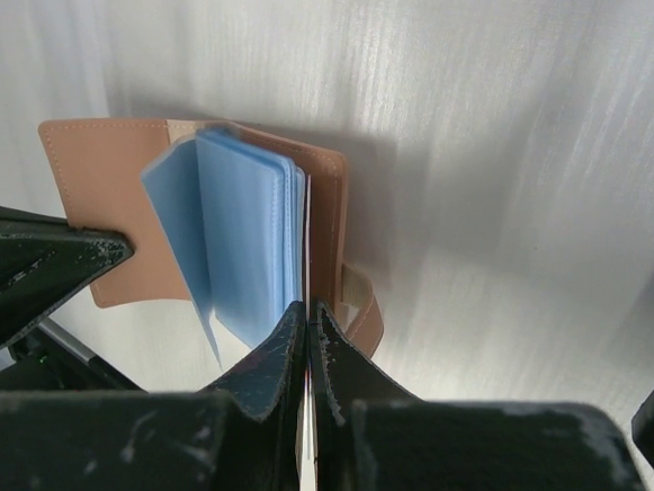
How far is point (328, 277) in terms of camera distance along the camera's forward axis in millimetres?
174

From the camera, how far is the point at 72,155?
20.1cm

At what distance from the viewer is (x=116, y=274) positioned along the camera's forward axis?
0.784 ft

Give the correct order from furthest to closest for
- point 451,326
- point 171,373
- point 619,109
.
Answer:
1. point 171,373
2. point 451,326
3. point 619,109

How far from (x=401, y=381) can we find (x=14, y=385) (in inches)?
14.73

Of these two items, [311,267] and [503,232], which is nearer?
[503,232]

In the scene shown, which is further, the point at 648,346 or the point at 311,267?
the point at 311,267

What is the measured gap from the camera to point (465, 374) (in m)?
0.176

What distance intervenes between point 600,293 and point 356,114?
0.100 m

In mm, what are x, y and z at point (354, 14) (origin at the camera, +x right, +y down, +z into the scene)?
(9, -77, 146)

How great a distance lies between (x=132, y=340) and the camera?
33.4 centimetres

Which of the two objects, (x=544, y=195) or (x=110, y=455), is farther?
(x=544, y=195)

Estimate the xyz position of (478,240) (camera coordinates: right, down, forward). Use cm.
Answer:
(5.2, -0.2, 15.2)

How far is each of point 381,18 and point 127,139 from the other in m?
0.128

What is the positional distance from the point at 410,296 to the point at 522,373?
0.049 meters

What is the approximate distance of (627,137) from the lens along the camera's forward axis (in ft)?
0.388

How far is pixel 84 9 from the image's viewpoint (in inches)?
8.70

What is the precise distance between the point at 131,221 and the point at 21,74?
14.6 cm

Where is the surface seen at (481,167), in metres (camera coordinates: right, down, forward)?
(0.050, -0.025, 0.142)

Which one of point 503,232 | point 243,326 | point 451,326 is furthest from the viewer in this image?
point 243,326

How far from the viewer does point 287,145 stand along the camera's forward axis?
16.5 centimetres

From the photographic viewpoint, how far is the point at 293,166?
0.153 meters

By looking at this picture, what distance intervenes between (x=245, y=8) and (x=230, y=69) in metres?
0.025
